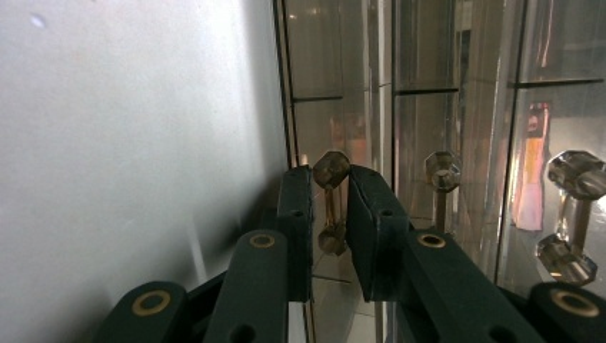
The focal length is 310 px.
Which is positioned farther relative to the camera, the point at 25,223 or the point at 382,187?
the point at 382,187

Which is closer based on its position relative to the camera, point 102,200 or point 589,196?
point 102,200

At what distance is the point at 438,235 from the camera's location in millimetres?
70

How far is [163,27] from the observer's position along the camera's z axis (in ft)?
0.20

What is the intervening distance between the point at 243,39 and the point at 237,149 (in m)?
0.03

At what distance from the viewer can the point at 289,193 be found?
0.08 meters

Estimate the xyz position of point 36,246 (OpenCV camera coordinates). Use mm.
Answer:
(-38, 11, 44)

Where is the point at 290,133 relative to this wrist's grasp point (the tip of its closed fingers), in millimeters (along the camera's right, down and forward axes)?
(-13, -19, -11)

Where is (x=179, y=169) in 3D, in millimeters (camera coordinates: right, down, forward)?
(-27, 0, 67)

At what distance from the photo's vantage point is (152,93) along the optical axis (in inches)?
2.38

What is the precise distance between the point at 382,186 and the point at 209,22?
0.06 metres

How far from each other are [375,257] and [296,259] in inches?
0.73

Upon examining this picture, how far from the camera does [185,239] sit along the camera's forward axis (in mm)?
69

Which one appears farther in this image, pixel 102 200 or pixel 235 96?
pixel 235 96

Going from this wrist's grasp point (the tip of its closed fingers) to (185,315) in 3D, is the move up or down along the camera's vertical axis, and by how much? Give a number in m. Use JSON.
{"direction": "down", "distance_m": 0.017}

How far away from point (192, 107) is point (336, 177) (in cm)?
4.6

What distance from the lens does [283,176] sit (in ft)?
0.30

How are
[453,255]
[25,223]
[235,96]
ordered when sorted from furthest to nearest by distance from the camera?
[235,96] → [453,255] → [25,223]

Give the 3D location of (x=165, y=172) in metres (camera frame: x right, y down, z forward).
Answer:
(-0.028, 0.000, 0.064)

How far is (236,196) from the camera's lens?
0.09 meters

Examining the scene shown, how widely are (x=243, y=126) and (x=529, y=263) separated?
85 mm

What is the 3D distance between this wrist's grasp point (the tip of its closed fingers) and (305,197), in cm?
3.2

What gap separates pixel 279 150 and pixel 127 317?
6.2cm

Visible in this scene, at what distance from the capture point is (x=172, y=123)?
0.07 metres

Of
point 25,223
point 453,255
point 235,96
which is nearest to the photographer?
point 25,223

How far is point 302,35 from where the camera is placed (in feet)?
0.36

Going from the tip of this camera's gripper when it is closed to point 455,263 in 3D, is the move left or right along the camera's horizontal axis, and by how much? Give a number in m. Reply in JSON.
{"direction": "right", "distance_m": 0.021}
